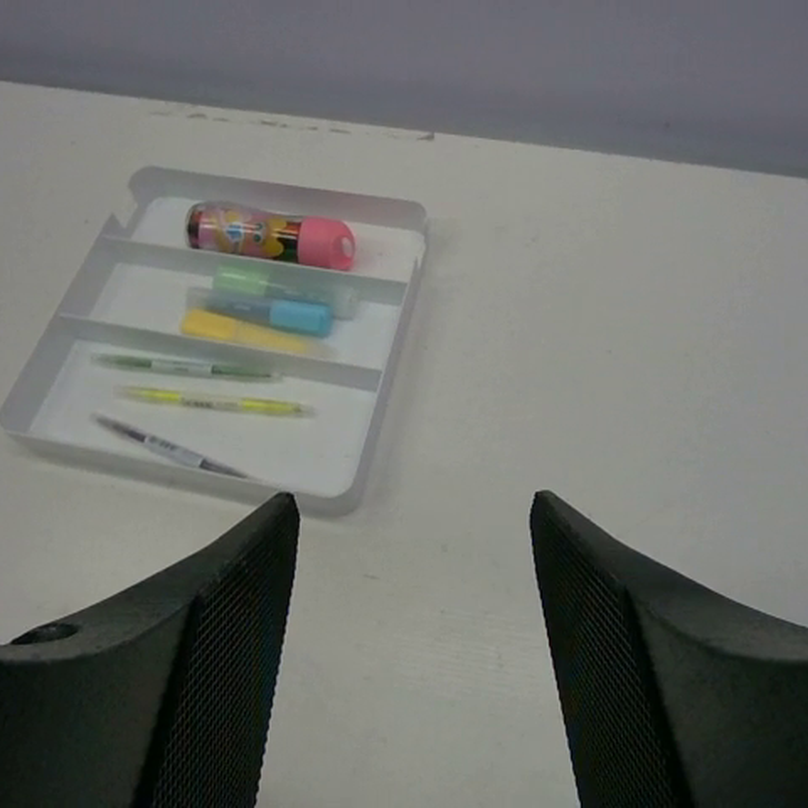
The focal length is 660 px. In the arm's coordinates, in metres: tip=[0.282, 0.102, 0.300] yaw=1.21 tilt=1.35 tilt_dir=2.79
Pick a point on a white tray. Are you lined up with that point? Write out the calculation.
White tray: pixel (388, 381)
Going straight down, the gripper lands at: (442, 660)
Offset right in the picture ≈ -0.037 m
Offset up in the picture ≈ 0.194 m
Picture right, in the arm's axes = (cos(yaw), sin(yaw)) = (cos(1.21), sin(1.21)) = (0.353, 0.936)
Picture up, in the arm's axes = (-sin(yaw), cos(yaw)) = (-0.936, 0.353)
Move = offset right * picture right + offset up * picture up = -0.037 * (0.353, 0.936) + 0.194 * (-0.936, 0.353) = (-0.195, 0.034) m
Target = tip + move = (0.282, 0.102) + (-0.195, 0.034) = (0.087, 0.136) m
Distance to move = sqrt((-0.195)^2 + 0.034^2) = 0.198 m
Lined up (within 0.02 m)? 0.198 >= 0.02, so no
